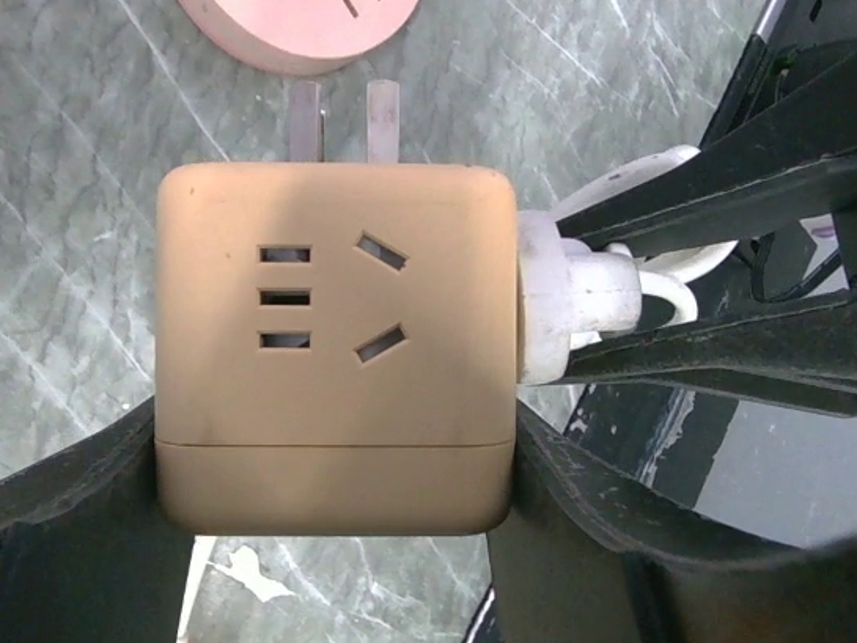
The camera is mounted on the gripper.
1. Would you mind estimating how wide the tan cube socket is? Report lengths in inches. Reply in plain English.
2.1 inches
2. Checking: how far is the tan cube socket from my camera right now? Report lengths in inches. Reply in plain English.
Depth: 3.9 inches.
